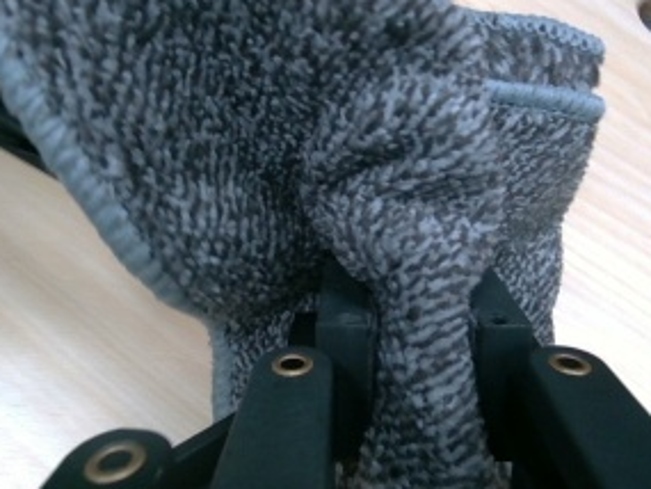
**The grey cloth at 332,151 — depth?
[a] 1 in [b] 7 in [c] 15 in [d] 3 in**
d

**What depth would a depth sensor at the camera report for the spot at pixel 229,387?
[a] 7 in [b] 4 in [c] 11 in [d] 17 in**
b

**Is the spot at pixel 272,391 more distant from the camera than 1.6 in?
[a] No [b] Yes**
b

